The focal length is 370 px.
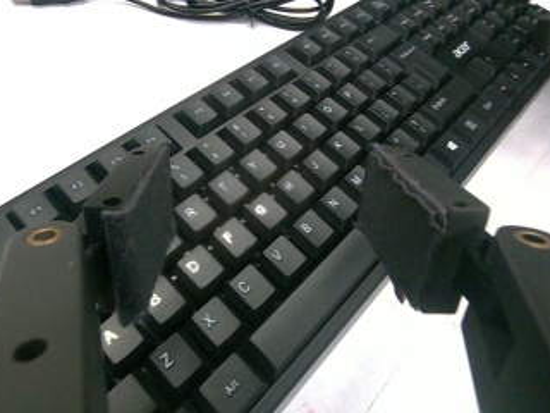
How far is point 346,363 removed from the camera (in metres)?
0.154

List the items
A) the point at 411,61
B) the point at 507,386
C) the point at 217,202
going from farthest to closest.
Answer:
the point at 411,61 > the point at 217,202 > the point at 507,386

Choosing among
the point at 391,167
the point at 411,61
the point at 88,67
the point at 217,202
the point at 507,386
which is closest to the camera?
the point at 507,386

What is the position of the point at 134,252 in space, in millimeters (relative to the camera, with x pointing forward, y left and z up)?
(78, 30, -10)

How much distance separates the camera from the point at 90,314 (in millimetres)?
59

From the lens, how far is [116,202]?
3.07 inches

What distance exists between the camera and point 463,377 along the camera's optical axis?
161mm

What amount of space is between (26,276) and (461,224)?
85 millimetres

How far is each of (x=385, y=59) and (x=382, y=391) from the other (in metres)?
0.181

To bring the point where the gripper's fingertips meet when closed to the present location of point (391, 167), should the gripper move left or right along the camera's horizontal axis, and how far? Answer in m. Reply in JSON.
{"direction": "right", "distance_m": 0.036}

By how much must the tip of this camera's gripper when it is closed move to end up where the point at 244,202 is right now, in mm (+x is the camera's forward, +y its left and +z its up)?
(55, 9, -3)

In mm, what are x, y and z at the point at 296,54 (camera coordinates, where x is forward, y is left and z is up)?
(221, -12, 89)

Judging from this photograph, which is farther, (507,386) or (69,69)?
(69,69)

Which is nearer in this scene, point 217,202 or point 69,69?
point 217,202

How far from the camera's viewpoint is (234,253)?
146 mm

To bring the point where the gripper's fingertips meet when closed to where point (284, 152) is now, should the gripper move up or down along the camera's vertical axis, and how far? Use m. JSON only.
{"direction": "up", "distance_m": 0.021}

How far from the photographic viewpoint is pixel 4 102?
18.4cm

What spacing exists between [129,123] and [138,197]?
131 mm

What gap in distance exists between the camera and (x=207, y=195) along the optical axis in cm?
16.0

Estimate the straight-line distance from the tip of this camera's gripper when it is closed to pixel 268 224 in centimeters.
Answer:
5.0

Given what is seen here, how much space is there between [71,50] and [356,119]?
6.80 inches

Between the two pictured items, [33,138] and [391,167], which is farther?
[33,138]

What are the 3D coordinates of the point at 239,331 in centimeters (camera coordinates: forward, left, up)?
(13.4, 1.3, -4.5)

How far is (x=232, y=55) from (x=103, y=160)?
0.125 m

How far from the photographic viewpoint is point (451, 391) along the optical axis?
157 mm

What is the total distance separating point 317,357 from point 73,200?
11.3 cm

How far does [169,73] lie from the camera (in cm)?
22.1
